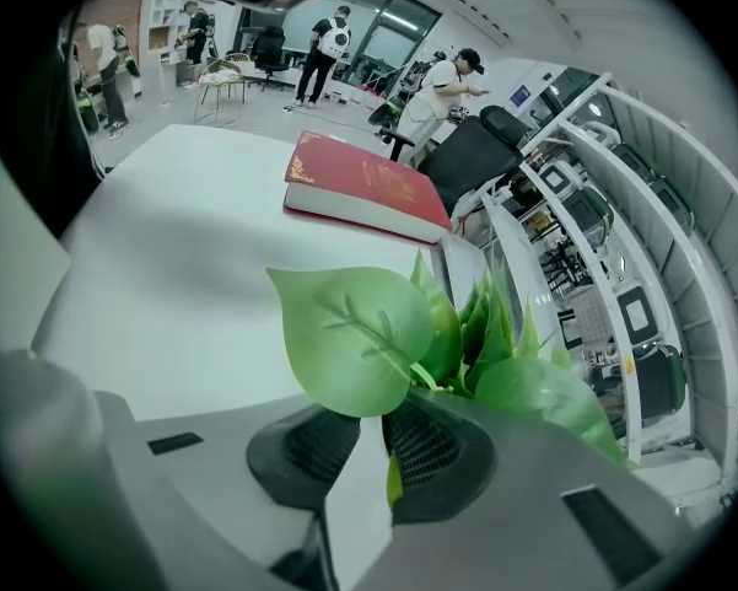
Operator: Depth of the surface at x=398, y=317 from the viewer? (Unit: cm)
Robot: 8.3 cm.
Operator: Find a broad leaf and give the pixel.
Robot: x=357, y=332
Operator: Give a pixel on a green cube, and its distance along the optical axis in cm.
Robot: Not found.
